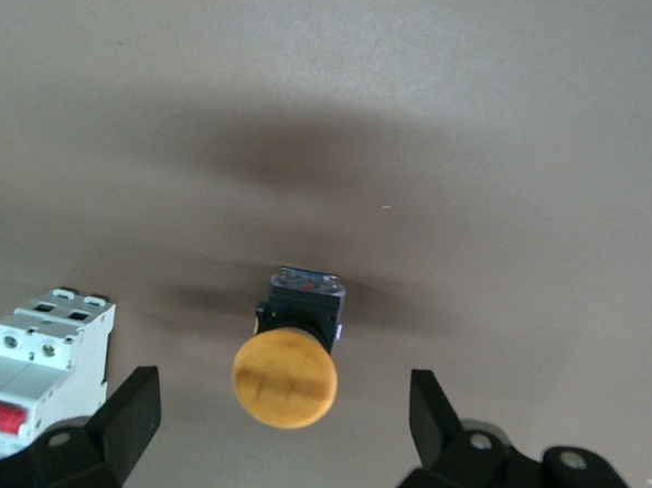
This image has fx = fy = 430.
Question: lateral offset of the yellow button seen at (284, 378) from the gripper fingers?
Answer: left 1 mm

